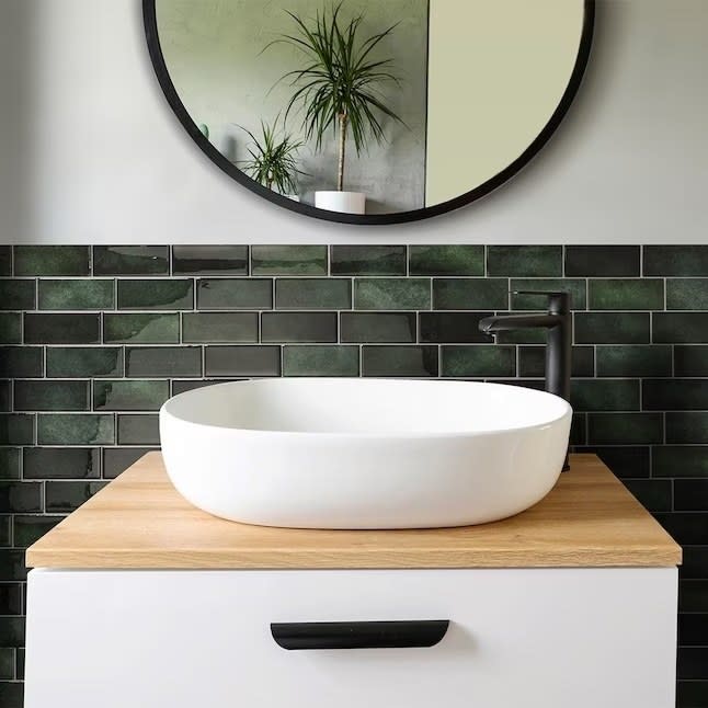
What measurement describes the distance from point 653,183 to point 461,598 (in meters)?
0.99

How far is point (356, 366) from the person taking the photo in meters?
1.57

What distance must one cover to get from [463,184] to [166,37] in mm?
649

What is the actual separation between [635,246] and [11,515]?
137cm

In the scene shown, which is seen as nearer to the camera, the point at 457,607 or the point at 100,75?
the point at 457,607

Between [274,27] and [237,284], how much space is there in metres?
0.51

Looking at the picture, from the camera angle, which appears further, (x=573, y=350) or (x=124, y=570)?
(x=573, y=350)

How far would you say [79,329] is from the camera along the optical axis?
1.56 meters

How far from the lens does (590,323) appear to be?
1.57 m

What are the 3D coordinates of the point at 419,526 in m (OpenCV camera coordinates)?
(0.08, 0.22, 1.01)

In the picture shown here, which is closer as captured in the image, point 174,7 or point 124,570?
point 124,570

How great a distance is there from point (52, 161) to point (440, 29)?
809 millimetres

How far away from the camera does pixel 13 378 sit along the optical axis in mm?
1560

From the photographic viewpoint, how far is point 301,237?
5.11 ft

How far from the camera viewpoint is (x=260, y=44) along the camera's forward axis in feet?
4.97

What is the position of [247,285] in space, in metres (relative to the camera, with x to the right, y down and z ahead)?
(-0.21, -0.14, 1.55)

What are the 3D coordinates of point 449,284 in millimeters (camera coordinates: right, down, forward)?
(193, -140, 1562)

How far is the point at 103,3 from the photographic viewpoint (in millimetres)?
1524

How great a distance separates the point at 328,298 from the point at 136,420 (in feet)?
1.50

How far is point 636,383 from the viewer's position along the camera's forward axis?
5.16 ft

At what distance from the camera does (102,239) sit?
61.1 inches
